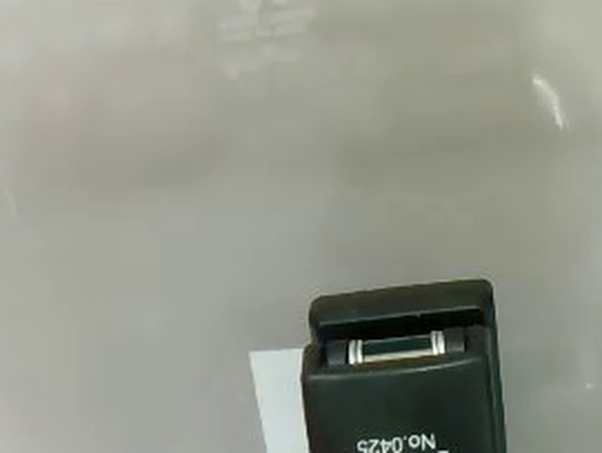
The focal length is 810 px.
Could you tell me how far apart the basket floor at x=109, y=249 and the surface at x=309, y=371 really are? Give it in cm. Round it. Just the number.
7

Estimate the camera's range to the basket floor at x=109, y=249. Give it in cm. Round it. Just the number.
17

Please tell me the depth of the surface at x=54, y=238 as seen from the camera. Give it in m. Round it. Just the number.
0.17

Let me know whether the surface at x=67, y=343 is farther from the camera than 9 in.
no

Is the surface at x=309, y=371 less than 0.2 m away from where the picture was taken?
yes

